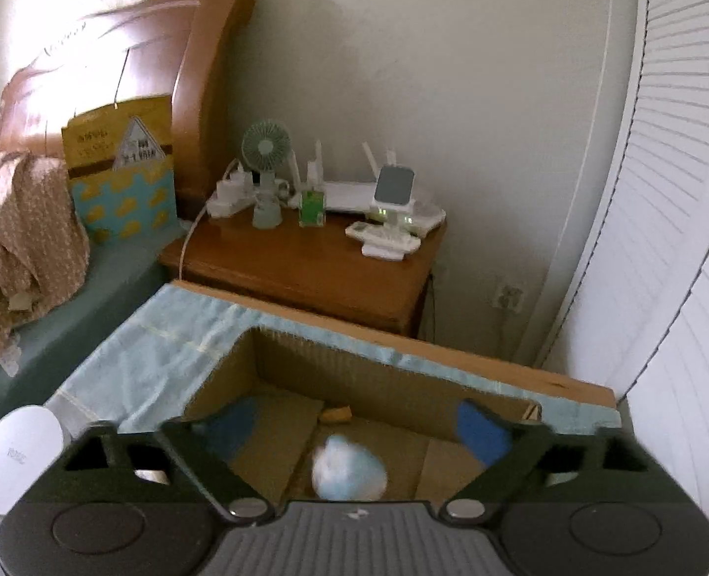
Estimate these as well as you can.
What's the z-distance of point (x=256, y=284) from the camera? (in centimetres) around 56.9 cm
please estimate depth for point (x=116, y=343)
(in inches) around 13.8 in
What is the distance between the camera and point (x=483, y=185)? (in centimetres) around 76.7 cm
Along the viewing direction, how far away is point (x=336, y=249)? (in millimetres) around 658 mm
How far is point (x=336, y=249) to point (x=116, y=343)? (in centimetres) around 40.8 cm
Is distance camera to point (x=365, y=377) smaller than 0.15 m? no
